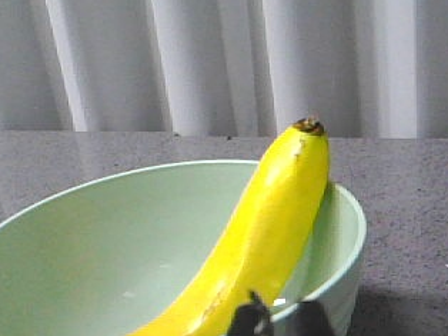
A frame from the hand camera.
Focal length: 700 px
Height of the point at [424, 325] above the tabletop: 0.0 cm.
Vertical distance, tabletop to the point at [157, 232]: 6.1 cm.
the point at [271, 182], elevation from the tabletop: 10.7 cm.
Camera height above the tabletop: 24.5 cm.
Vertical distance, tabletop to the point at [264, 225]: 8.8 cm.
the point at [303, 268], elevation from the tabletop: 5.6 cm.
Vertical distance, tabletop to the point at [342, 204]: 9.3 cm.
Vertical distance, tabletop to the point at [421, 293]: 0.0 cm.
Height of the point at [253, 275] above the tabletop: 6.5 cm.
